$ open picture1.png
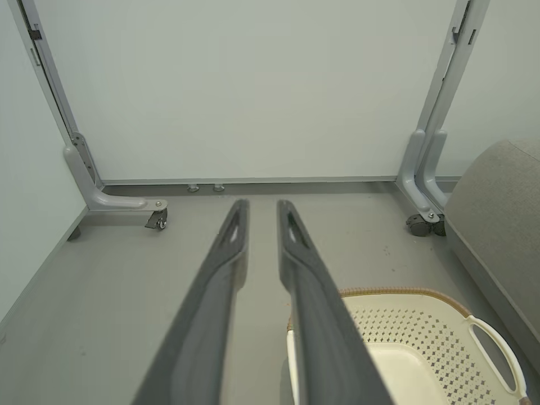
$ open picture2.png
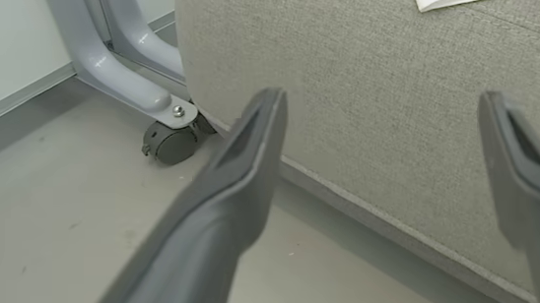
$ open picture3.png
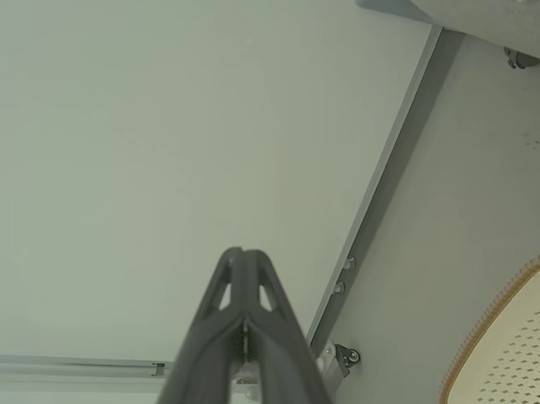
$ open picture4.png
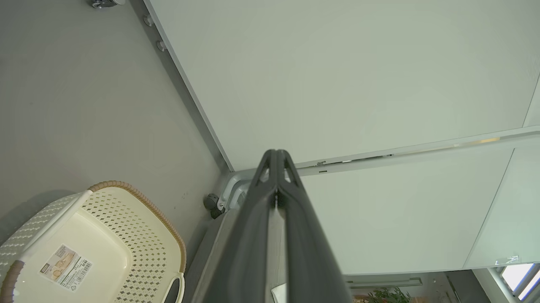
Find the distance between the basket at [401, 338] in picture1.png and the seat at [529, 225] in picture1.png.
12.4 in

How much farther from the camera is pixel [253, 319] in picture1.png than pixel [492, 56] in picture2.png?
11.4 in

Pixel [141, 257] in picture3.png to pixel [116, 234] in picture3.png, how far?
3.3 in

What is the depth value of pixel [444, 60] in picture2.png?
13.1 in

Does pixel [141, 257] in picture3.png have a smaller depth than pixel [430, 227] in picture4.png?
yes

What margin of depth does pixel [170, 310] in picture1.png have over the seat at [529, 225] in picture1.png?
4.6 in

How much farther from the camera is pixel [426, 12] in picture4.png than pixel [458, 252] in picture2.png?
6.1 in

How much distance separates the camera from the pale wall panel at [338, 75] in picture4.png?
28.3 in

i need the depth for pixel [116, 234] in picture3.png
33.9 in

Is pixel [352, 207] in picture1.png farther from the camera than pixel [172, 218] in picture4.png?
yes

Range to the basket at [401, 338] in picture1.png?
21.6 in

